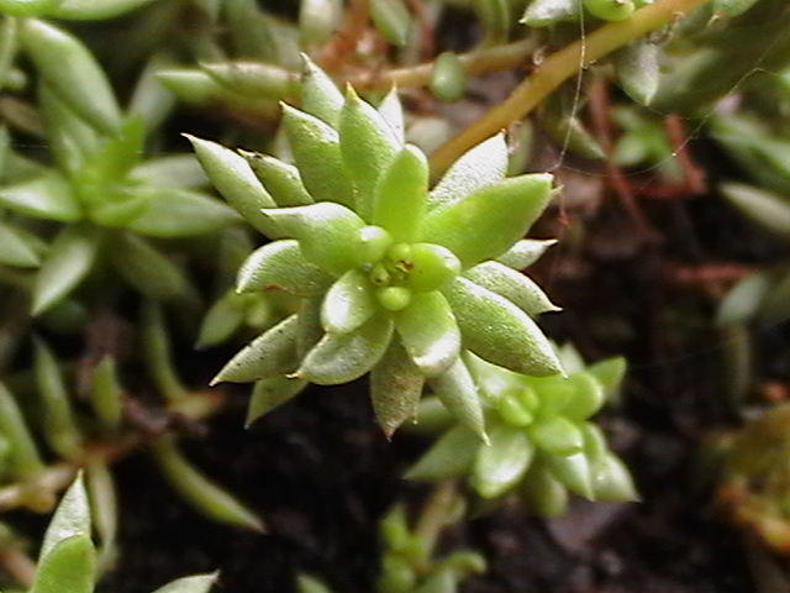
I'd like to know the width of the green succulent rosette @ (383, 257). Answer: The green succulent rosette @ (383, 257): about 3.2 cm.
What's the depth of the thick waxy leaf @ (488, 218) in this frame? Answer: Maybe 12.4 cm.
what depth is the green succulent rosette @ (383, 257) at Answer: I'd say 12.7 cm.
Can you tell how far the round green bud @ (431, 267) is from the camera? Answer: It's about 12.5 cm away.
